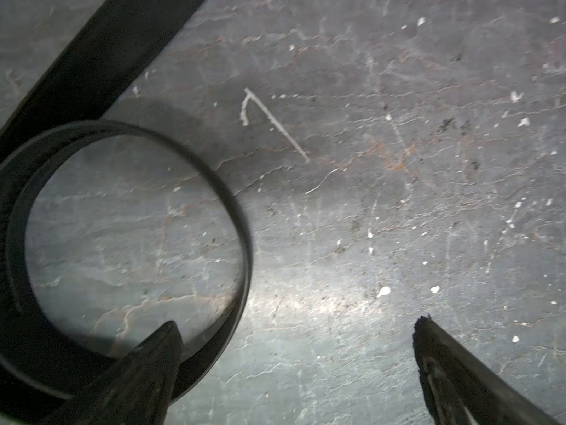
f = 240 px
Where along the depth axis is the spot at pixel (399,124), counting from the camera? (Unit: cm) 19.4 cm
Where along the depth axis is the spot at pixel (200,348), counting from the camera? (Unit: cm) 19.6 cm
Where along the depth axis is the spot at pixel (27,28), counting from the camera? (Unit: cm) 16.3 cm
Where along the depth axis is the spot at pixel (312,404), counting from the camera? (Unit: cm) 21.1 cm
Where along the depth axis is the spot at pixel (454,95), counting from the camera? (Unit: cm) 19.7 cm
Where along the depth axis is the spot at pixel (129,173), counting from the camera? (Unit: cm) 17.8 cm
